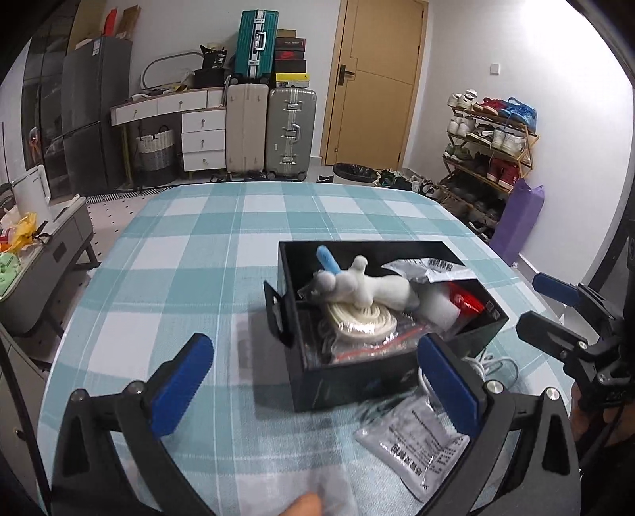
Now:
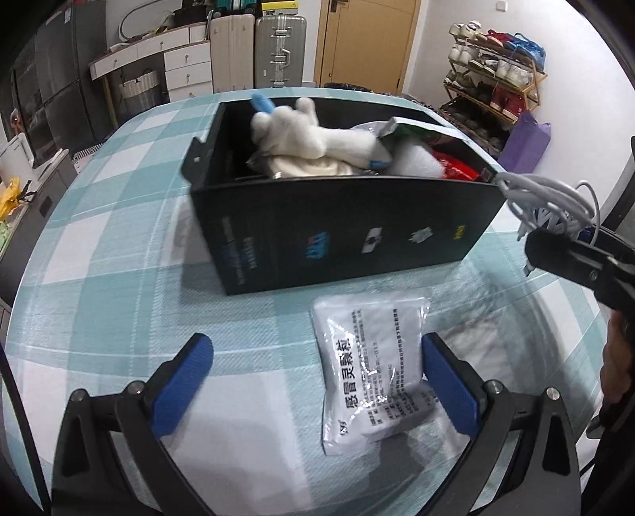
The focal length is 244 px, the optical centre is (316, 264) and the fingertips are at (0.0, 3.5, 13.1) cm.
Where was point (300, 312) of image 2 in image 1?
[352, 423]
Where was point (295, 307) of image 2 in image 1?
[348, 420]
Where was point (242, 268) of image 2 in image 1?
[317, 400]
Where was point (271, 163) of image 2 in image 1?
[330, 309]
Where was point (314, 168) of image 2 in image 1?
[363, 316]
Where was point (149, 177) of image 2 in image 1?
[195, 283]
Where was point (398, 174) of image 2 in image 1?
[427, 320]
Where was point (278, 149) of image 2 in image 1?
[337, 299]
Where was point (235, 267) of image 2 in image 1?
[313, 400]
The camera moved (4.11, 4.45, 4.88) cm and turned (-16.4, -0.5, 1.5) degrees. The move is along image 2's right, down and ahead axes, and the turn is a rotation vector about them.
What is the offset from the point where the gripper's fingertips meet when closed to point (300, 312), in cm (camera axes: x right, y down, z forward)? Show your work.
In image 1: (352, 423)
Lens distortion: too large to triangulate
Depth ≈ 13.5 cm
Right of the camera = (x - centre x) · depth / focal length = (300 - 316) · 13.5 / 244 = -0.9 cm
Down from the camera = (y - centre y) · depth / focal length = (312 - 264) · 13.5 / 244 = 2.7 cm
From the fingertips = (right, down, depth) - fingertips = (-0.9, 2.7, 13.5) - (0.0, 3.5, 13.1) = (-0.9, -0.8, 0.4) cm
Between the fingers? maybe
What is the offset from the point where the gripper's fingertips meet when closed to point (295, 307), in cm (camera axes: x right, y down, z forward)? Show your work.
In image 1: (348, 420)
Lens distortion: too large to triangulate
Depth ≈ 13.7 cm
Right of the camera = (x - centre x) · depth / focal length = (295 - 316) · 13.7 / 244 = -1.2 cm
Down from the camera = (y - centre y) · depth / focal length = (307 - 264) · 13.7 / 244 = 2.4 cm
From the fingertips = (right, down, depth) - fingertips = (-1.2, 2.4, 13.7) - (0.0, 3.5, 13.1) = (-1.2, -1.1, 0.6) cm
Between the fingers? maybe
